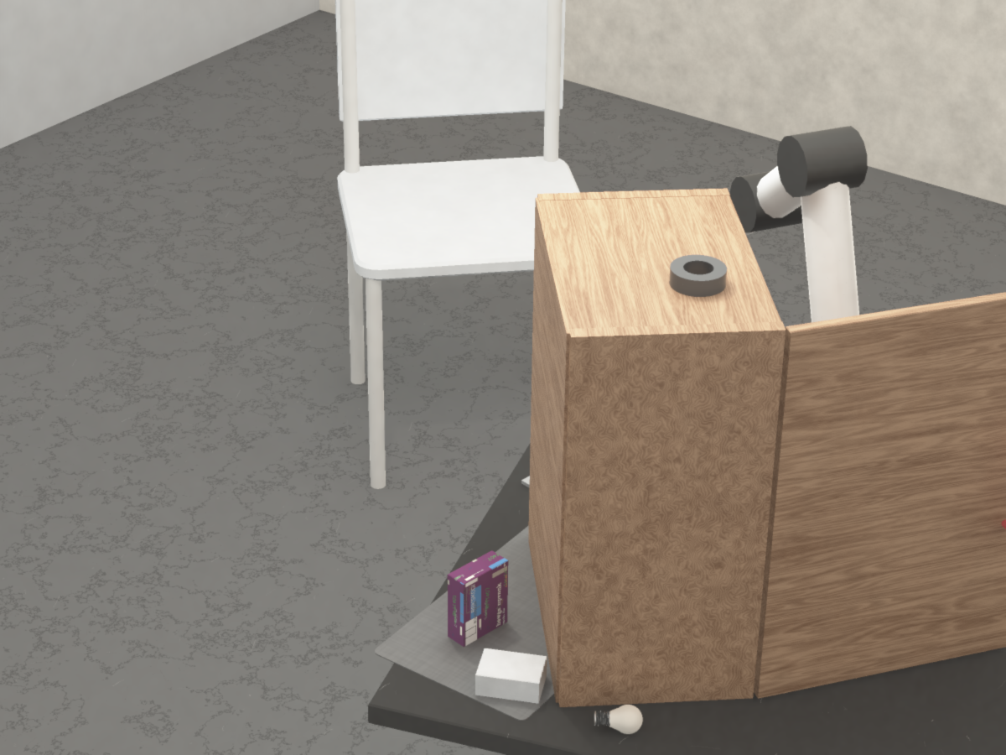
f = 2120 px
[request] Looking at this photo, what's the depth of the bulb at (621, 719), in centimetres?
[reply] 231 cm
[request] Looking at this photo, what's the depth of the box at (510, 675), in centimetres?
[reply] 237 cm
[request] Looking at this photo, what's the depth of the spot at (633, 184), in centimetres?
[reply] 503 cm
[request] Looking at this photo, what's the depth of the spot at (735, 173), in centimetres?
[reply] 509 cm
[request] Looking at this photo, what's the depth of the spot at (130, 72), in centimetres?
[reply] 546 cm
